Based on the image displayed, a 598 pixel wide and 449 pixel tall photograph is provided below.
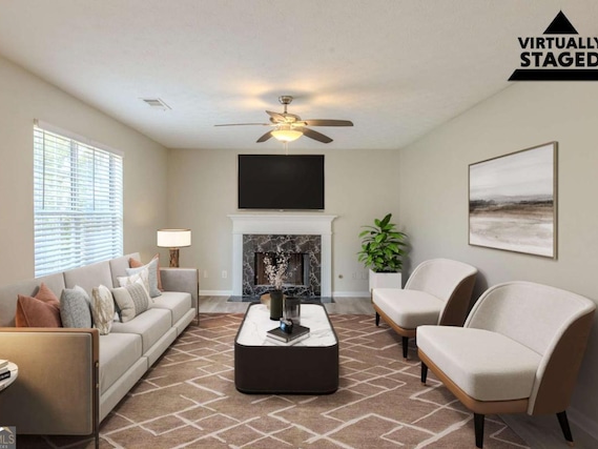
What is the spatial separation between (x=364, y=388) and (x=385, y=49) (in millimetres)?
2641

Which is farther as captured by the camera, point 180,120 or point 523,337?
point 180,120

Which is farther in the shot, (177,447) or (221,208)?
(221,208)

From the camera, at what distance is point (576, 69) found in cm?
257

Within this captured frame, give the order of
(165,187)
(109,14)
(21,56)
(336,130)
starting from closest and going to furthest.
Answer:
(109,14) < (21,56) < (336,130) < (165,187)

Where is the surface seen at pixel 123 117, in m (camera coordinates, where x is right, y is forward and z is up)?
(-2.14, 4.24, 1.30)

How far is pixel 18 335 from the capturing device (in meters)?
2.04

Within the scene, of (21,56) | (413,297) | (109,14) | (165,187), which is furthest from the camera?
(165,187)

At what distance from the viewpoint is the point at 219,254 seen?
20.7ft

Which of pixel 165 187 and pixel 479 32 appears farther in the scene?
pixel 165 187

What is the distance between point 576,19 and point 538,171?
1.12m

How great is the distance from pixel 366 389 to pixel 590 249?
1.91 m

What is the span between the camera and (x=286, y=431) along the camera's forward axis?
237 centimetres

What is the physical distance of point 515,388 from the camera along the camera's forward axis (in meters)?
2.23

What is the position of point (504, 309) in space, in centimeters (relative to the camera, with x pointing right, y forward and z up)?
(165, 294, -68)

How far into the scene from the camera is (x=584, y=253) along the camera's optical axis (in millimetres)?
2511

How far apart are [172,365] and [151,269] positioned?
1256 millimetres

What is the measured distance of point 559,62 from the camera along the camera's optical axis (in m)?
2.64

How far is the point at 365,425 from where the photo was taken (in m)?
2.46

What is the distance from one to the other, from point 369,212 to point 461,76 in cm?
353

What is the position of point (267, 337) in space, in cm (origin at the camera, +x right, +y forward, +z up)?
(-27, 304, -96)

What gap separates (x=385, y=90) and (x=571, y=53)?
1.37 meters

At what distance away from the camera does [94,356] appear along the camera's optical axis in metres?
2.09
